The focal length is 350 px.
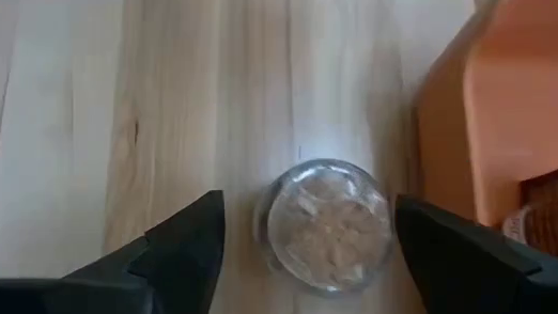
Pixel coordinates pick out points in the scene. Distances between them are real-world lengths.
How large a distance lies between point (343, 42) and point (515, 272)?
0.12 meters

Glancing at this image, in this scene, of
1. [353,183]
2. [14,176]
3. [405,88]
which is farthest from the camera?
[405,88]

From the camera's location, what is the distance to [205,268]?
0.278 ft

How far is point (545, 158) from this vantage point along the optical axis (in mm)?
156

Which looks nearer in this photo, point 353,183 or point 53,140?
point 353,183

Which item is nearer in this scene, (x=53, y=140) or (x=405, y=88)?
(x=53, y=140)

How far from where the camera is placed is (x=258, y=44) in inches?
6.02

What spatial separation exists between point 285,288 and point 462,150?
0.276 feet

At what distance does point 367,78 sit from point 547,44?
0.244 feet

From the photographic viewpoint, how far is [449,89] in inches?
5.21

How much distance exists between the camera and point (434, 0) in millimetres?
167

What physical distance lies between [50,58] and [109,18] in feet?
0.10

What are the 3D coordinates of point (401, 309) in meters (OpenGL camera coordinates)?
(0.049, -0.061, -0.141)

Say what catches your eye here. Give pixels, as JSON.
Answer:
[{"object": "tiny clear silver-topped shaker", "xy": [328, 224]}]

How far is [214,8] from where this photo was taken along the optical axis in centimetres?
15.4

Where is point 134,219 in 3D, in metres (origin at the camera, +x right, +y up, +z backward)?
(-0.056, -0.024, -0.135)

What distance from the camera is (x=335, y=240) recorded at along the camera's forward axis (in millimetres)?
97

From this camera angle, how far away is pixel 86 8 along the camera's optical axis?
0.15 m
